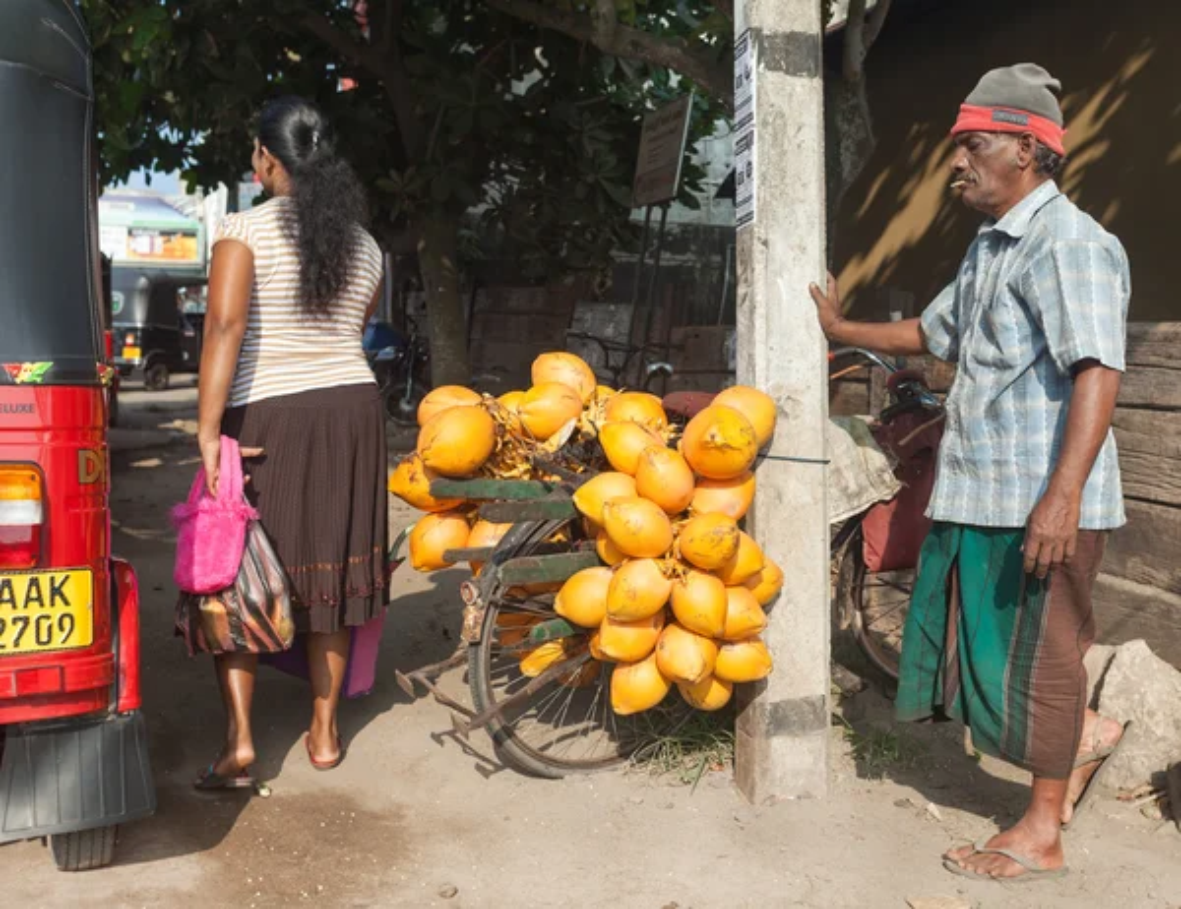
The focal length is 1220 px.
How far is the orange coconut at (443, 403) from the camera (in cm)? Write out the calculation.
Edges: (416, 420), (480, 394)
True size ≈ 21.1 cm
Apparent size = √((480 - 416)² + (420 - 394)²) = 69 px
Depth = focal length · true size / apparent size = 1220 · 21.1 / 69 = 373.1 cm
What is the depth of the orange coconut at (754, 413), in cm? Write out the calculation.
Edges: (720, 391), (770, 441)
True size ≈ 19.3 cm
Apparent size = √((770 - 720)² + (441 - 391)²) = 71 px
Depth = focal length · true size / apparent size = 1220 · 19.3 / 71 = 331.6 cm
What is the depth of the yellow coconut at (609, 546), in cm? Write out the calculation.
Edges: (596, 536), (621, 564)
True size ≈ 10.4 cm
Apparent size = √((621 - 596)² + (564 - 536)²) = 38 px
Depth = focal length · true size / apparent size = 1220 · 10.4 / 38 = 333.9 cm
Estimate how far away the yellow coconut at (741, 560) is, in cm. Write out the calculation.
Edges: (751, 537), (726, 585)
True size ≈ 14.6 cm
Apparent size = √((751 - 726)² + (585 - 537)²) = 54 px
Depth = focal length · true size / apparent size = 1220 · 14.6 / 54 = 329.9 cm
